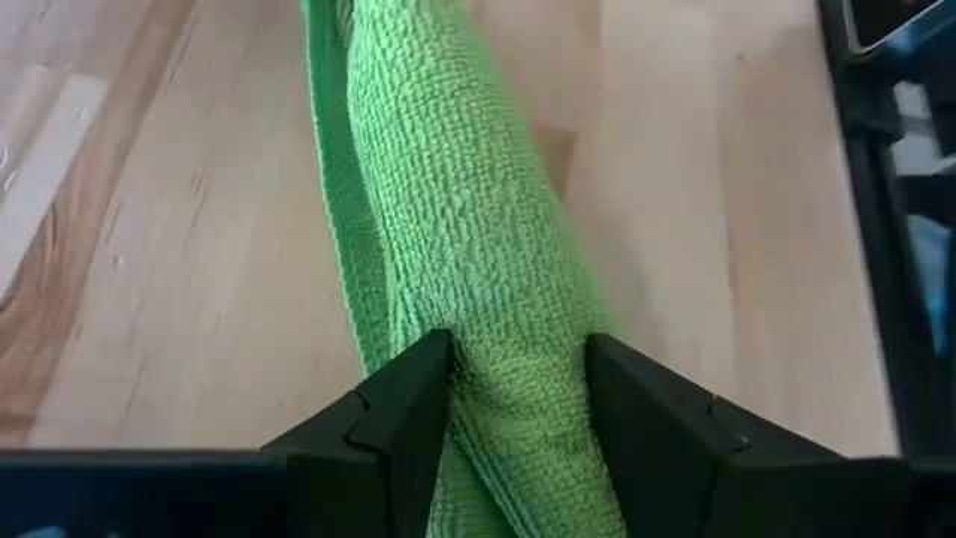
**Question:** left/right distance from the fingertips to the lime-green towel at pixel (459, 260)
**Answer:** Looks like 1.5 centimetres to the left.

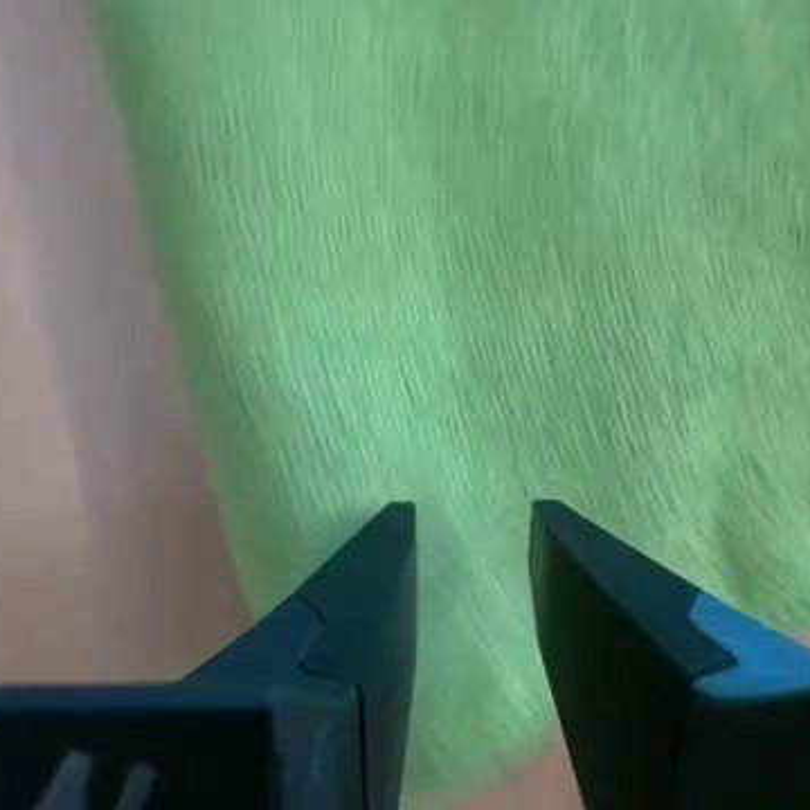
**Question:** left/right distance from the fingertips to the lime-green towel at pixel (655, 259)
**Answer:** Looks like 3.5 centimetres to the right.

